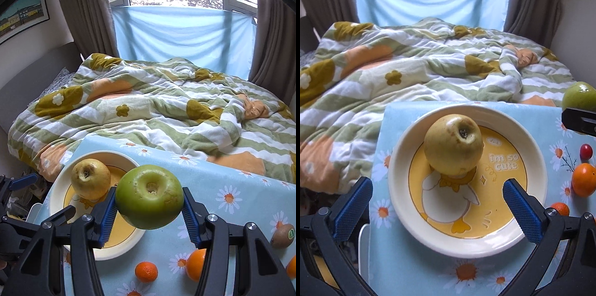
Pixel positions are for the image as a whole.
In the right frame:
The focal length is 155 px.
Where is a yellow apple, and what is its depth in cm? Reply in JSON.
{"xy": [453, 145], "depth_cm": 15.3}
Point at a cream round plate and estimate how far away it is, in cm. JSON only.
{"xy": [399, 181], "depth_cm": 17.2}
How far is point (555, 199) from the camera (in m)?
0.173
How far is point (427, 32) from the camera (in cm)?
76.3
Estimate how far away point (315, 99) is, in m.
0.507
